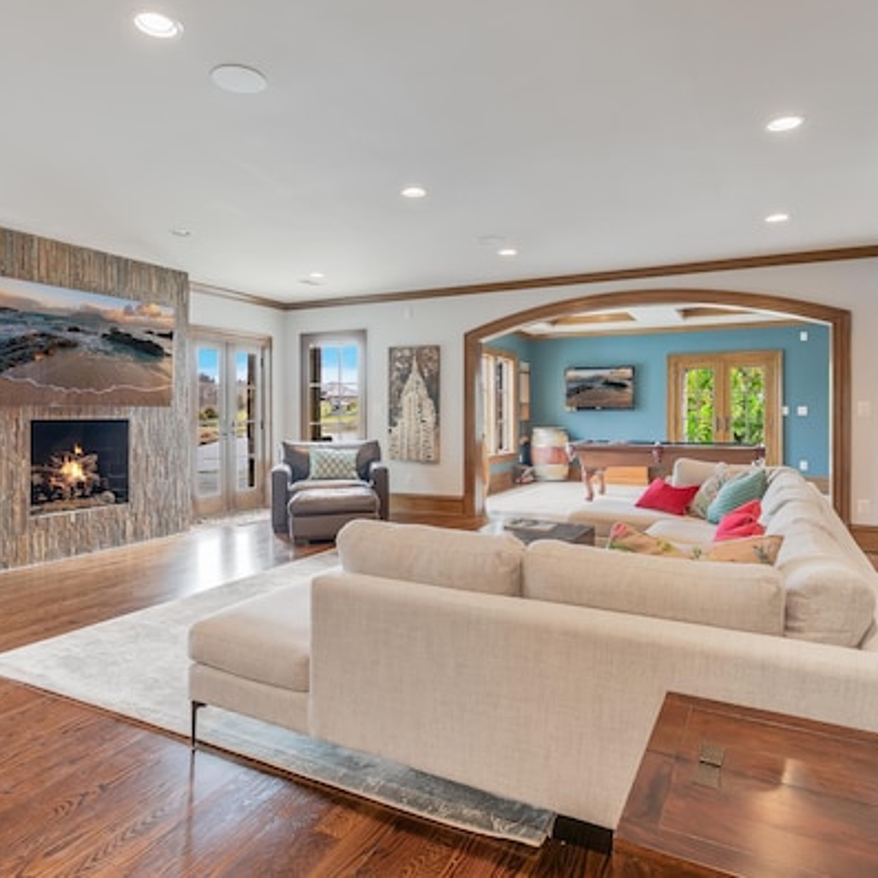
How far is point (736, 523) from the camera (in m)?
3.547
